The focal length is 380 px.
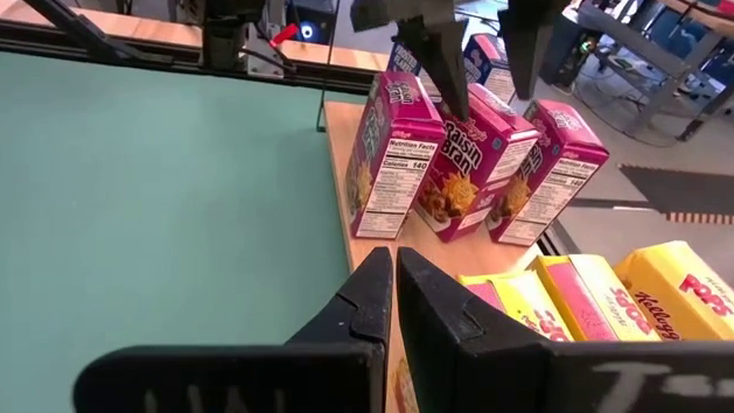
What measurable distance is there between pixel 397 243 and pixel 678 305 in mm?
197

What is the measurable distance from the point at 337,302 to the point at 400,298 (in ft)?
0.091

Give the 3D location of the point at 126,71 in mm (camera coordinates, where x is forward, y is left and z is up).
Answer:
(493, 318, 178)

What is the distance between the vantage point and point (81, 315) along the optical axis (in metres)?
0.275

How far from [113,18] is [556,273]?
2.289 ft

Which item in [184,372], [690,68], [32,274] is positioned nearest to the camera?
[184,372]

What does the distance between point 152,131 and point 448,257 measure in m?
0.354

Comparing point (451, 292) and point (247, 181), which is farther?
point (247, 181)

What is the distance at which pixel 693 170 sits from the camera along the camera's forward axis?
263.3 centimetres

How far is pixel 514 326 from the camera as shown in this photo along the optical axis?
0.065 meters

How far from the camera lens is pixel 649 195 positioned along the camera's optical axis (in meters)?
2.249

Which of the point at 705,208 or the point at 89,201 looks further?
the point at 705,208

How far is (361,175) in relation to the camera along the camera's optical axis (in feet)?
1.019

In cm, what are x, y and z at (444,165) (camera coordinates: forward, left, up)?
(32.9, -6.7, 3.6)

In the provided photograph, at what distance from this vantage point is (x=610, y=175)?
231.2 centimetres

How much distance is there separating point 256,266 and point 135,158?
7.29 inches

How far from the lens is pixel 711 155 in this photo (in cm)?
288.2

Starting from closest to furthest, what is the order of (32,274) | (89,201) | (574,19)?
(32,274) < (89,201) < (574,19)

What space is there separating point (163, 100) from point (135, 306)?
0.288m

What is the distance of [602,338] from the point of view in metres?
0.163

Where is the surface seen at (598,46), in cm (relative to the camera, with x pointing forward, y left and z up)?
(317.6, -195.8, 135.9)

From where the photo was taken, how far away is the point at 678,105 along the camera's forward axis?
116.72 inches

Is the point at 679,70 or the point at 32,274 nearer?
the point at 32,274
